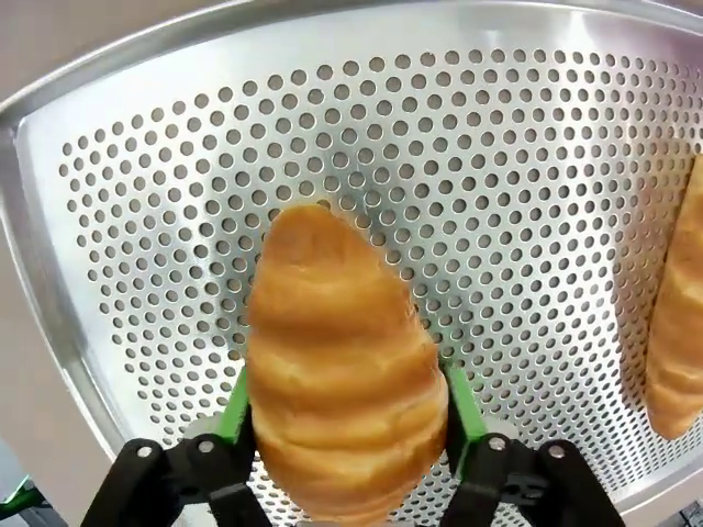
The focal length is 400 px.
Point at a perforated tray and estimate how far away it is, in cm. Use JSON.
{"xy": [509, 145], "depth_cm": 12.1}
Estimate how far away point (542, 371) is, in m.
0.154
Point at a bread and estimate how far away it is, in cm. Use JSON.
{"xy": [347, 387], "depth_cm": 9.7}
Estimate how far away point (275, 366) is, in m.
0.100
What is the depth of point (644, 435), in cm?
18.0
